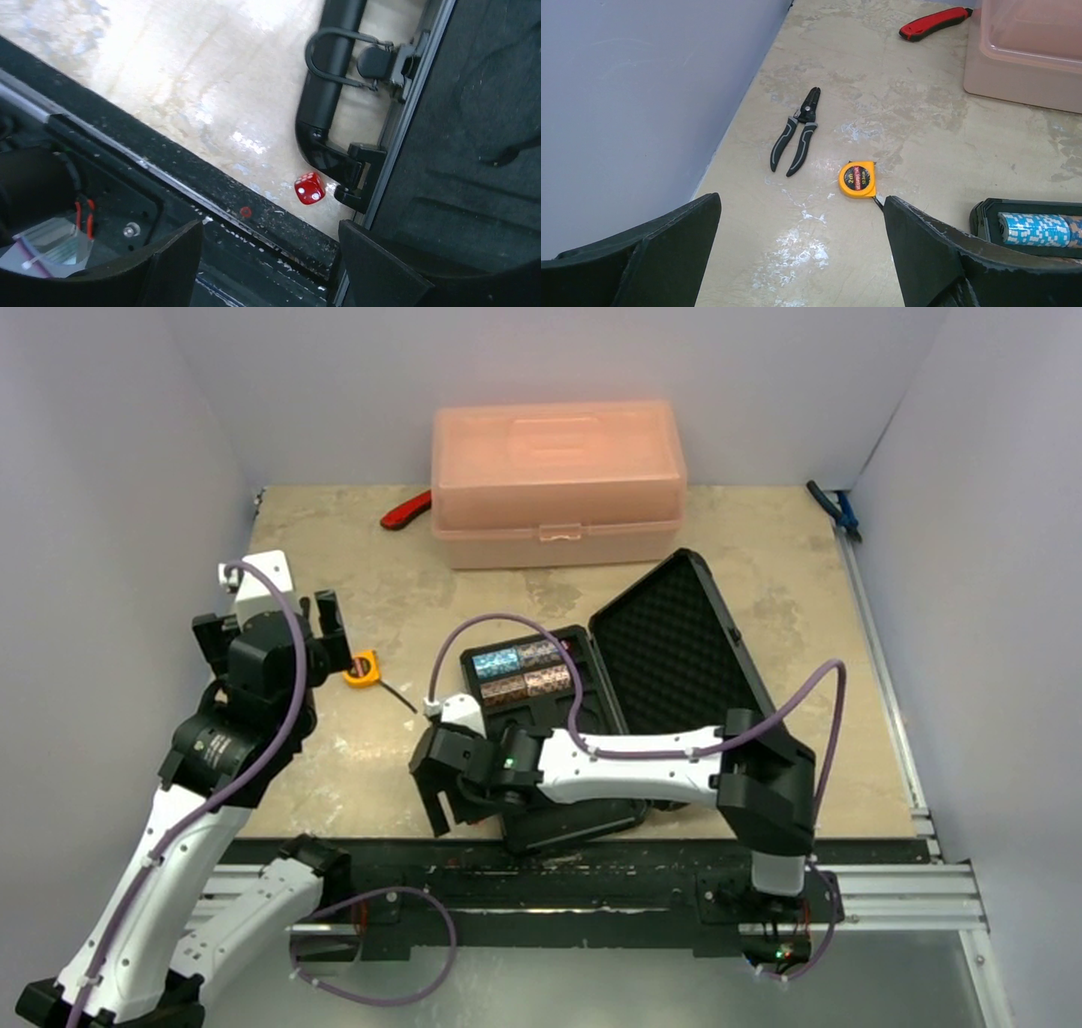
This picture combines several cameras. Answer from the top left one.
Which side would I find the red die at (309, 188) on relative to my fingers, left or right?
Right.
how far ahead of the gripper tips is the red die at (309, 188) along its axis
Around 45 mm.
